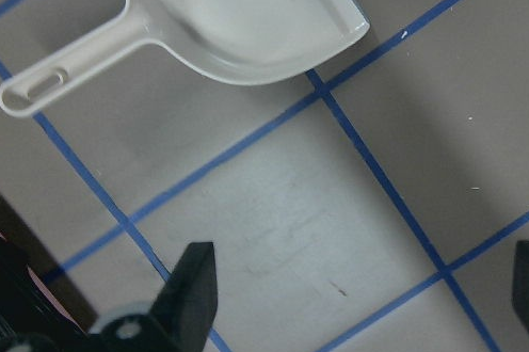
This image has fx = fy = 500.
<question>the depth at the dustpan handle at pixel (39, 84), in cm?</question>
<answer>approximately 39.8 cm</answer>
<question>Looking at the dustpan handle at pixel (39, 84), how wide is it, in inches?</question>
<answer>approximately 1.2 in</answer>
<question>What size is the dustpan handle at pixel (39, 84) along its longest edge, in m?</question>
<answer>approximately 0.126 m</answer>
